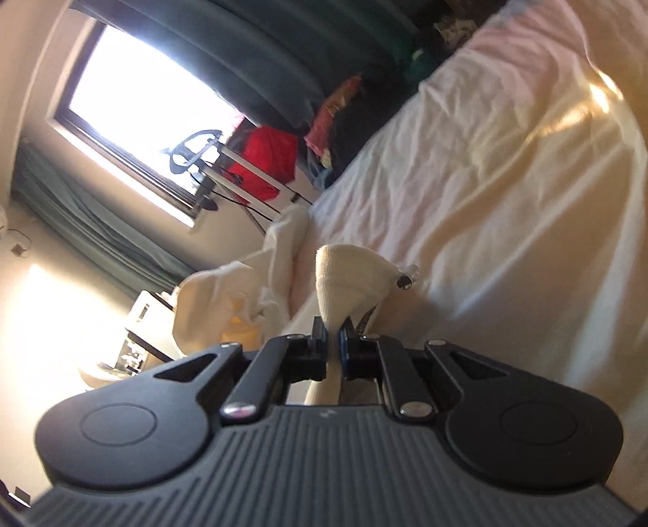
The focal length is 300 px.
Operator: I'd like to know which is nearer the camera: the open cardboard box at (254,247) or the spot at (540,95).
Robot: Open cardboard box not found.
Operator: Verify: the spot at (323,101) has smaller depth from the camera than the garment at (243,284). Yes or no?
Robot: No.
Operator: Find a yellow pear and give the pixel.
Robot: Can't see any yellow pear.
